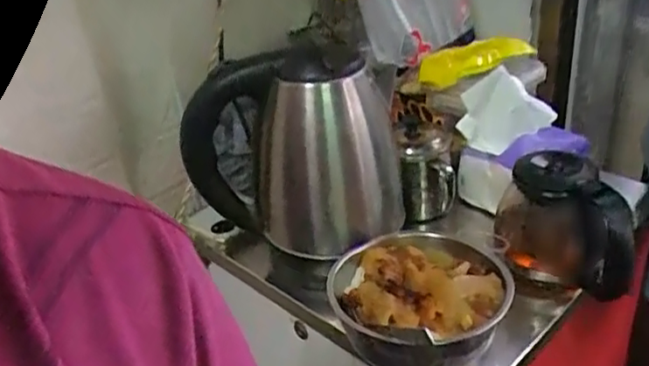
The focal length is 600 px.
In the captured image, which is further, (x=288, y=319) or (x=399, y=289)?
(x=288, y=319)

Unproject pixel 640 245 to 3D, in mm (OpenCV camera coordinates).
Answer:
(363, 72, 693)

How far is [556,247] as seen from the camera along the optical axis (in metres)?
0.652

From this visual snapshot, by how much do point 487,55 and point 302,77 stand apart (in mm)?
360

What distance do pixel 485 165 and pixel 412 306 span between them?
0.940ft

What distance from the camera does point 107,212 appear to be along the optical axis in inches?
9.23

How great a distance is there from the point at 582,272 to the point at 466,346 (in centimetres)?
15.3

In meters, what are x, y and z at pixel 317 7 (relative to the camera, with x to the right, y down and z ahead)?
(-0.011, -0.251, 0.864)

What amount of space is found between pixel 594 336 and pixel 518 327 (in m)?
0.213

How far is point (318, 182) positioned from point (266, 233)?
84 mm

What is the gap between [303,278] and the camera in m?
0.653

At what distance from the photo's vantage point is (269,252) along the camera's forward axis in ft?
2.193

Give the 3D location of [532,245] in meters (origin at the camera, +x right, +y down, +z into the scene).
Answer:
(0.232, 0.070, 0.674)

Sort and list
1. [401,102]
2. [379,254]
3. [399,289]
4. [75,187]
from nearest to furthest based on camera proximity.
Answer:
[75,187], [399,289], [379,254], [401,102]

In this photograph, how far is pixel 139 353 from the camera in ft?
0.693

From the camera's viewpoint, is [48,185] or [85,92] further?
[85,92]

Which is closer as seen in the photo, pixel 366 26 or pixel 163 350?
pixel 163 350

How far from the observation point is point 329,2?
2.735 feet

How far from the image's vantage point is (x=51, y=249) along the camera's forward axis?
0.696 ft

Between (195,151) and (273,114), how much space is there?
9.4cm

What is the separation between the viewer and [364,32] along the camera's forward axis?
0.837 metres

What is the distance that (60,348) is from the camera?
193mm

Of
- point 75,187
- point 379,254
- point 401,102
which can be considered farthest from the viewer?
point 401,102
